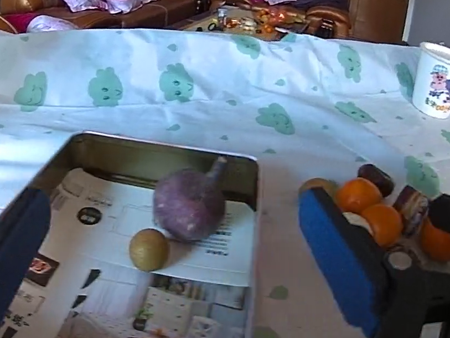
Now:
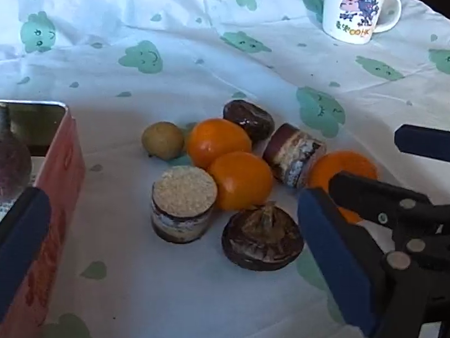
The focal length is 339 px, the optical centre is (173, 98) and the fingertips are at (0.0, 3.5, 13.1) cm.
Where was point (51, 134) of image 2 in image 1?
[253, 184]
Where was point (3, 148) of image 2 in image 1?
[215, 195]
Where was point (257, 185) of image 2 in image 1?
[394, 229]
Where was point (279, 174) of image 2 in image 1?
[404, 222]
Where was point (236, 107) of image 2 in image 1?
[370, 170]
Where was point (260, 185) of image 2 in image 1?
[396, 229]
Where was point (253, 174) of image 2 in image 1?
[392, 221]
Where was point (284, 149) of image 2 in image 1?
[408, 203]
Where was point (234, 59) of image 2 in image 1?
[352, 127]
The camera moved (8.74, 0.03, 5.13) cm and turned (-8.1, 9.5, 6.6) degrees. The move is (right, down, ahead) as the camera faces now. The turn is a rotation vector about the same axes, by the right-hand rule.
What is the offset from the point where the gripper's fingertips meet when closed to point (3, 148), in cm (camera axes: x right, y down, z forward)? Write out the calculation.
In image 1: (215, 195)
Lens distortion: too large to triangulate
Depth by eye: about 17.4 cm
Right of the camera: about -9.7 cm
Down from the camera: about 2.8 cm
From the fingertips = (right, down, depth) - fingertips = (-9.7, 2.8, 17.4) - (0.0, 3.5, 13.1) = (-9.7, -0.7, 4.3) cm
Between the fingers? no
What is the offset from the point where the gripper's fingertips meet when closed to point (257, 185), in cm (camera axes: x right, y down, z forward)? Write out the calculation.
In image 1: (394, 229)
Lens distortion: too large to triangulate
Depth by eye: about 17.8 cm
Right of the camera: about 4.6 cm
Down from the camera: about 4.7 cm
From the fingertips = (right, down, depth) - fingertips = (4.6, 4.7, 17.8) - (0.0, 3.5, 13.1) = (4.6, 1.2, 4.7) cm
Between the fingers? no
